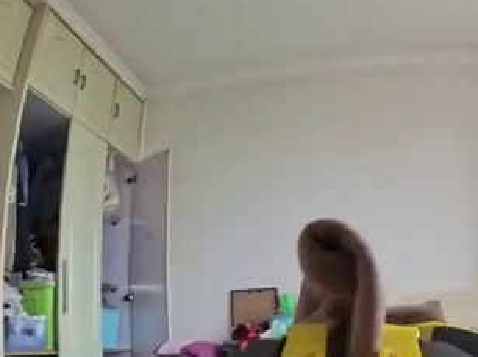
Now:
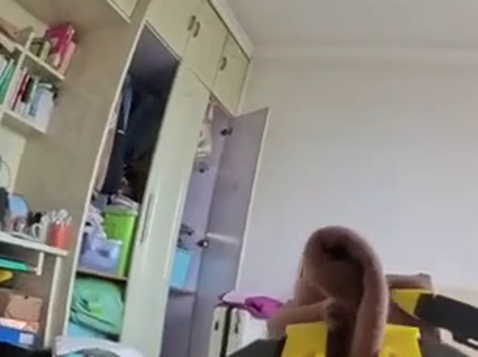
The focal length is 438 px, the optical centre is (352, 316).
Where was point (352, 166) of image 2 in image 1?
[262, 191]
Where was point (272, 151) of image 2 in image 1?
[180, 192]
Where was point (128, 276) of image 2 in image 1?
[58, 349]
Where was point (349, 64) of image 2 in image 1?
[241, 89]
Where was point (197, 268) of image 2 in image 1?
[128, 324]
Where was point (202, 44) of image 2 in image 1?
[91, 96]
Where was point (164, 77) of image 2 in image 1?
[58, 137]
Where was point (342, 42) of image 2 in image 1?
[231, 68]
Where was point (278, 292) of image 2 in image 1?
[212, 335]
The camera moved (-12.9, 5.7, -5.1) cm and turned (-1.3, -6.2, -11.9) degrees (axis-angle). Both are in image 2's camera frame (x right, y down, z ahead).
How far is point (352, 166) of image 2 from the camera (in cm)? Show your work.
Same point in image 1: (262, 191)
Lens distortion: too large to triangulate
Estimated depth ≈ 355.2 cm
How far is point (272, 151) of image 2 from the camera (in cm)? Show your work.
Same point in image 1: (180, 192)
Lens distortion: too large to triangulate
Estimated depth ≈ 365.7 cm
